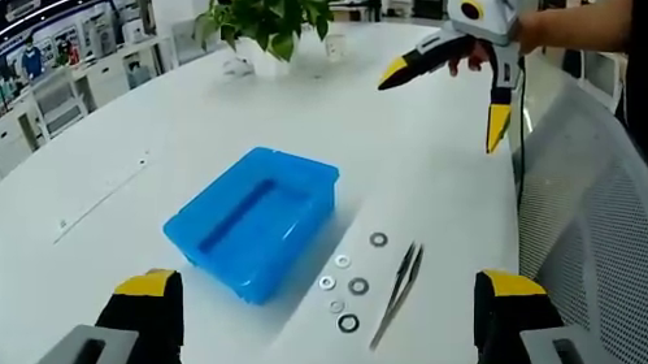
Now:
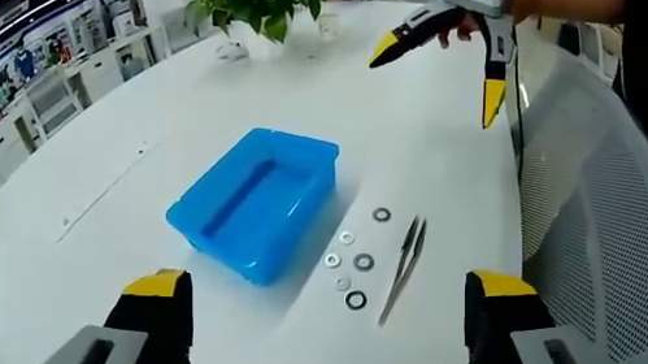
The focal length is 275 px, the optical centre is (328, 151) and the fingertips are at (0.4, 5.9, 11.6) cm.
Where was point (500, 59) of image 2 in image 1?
[506, 85]
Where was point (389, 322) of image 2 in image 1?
[381, 345]
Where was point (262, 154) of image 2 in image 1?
[263, 172]
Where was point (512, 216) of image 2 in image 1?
[510, 243]
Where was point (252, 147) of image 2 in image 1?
[253, 165]
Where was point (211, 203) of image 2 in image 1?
[209, 218]
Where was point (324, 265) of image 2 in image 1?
[318, 287]
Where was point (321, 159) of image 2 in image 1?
[321, 181]
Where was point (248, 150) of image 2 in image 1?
[249, 168]
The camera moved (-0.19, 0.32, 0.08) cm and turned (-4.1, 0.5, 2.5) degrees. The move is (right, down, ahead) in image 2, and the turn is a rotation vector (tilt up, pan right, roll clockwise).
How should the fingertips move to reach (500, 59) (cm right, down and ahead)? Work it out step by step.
Same point in image 1: (506, 85)
Lens distortion: too large to triangulate
Depth by eye ≈ 23.7 cm
Right of the camera ≈ 18.2 cm
Down from the camera ≈ -9.7 cm
Offset = (right, down, depth) − fingertips = (18.2, -9.7, 23.7) − (0.4, 5.9, 11.6) = (17.8, -15.6, 12.1) cm
Would closing now pinch that exact spot? no
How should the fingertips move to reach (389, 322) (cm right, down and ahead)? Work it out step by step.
Same point in image 1: (381, 345)
Lens distortion: too large to triangulate
Depth by eye ≈ 19.2 cm
Right of the camera ≈ 5.0 cm
Down from the camera ≈ 14.2 cm
Offset = (right, down, depth) − fingertips = (5.0, 14.2, 19.2) − (0.4, 5.9, 11.6) = (4.6, 8.3, 7.6) cm
Would closing now pinch that exact spot? no
